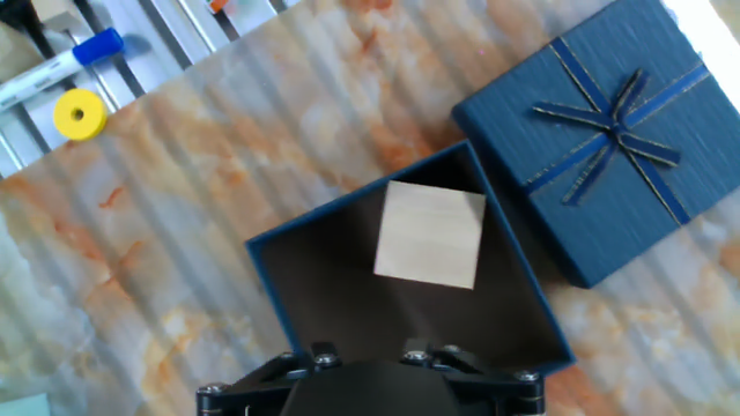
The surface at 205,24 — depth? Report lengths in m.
roughly 0.380 metres
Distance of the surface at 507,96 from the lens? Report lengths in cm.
roughly 34.4 centimetres
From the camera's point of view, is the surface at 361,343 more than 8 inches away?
yes
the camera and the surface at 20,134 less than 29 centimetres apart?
no
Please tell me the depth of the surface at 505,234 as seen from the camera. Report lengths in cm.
roughly 31.2 centimetres
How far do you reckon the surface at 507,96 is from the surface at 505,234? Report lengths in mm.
roughly 95 millimetres
